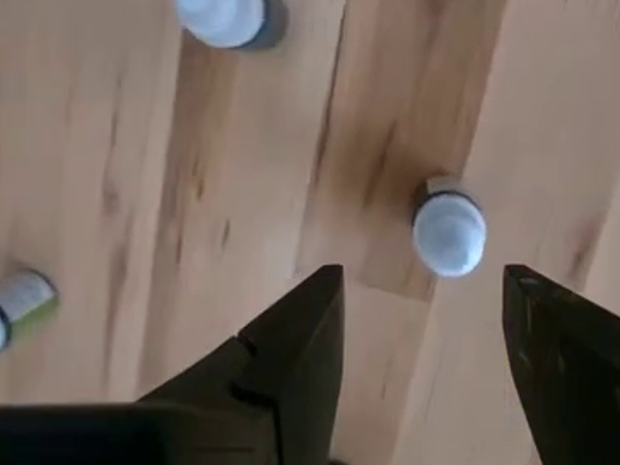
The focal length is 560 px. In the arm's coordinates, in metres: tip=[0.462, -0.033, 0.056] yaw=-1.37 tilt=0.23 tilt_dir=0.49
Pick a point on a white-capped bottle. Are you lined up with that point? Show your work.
White-capped bottle: at (451, 229)
Where the gripper would land: (428, 265)
Error right in the picture ≈ 0.006 m
Error up in the picture ≈ 0.007 m
Picture right, in the arm's axes = (cos(yaw), sin(yaw)) = (cos(-1.37), sin(-1.37)) = (0.199, -0.980)
Picture up, in the arm's axes = (-sin(yaw), cos(yaw)) = (0.980, 0.199)
Move = error right × picture right + error up × picture up = 0.006 × (0.199, -0.980) + 0.007 × (0.980, 0.199) = (0.008, -0.004) m
New position = tip + move = (0.462, -0.033) + (0.008, -0.004) = (0.470, -0.037) m
Length of the move = √(0.008² + (-0.004)²) = 0.009 m
Lined up (within 0.02 m)? 0.009 < 0.02, so yes
